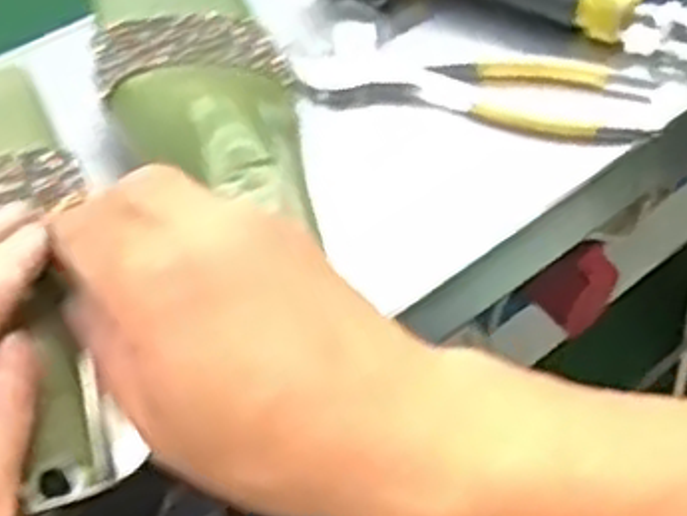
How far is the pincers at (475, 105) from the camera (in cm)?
59.8
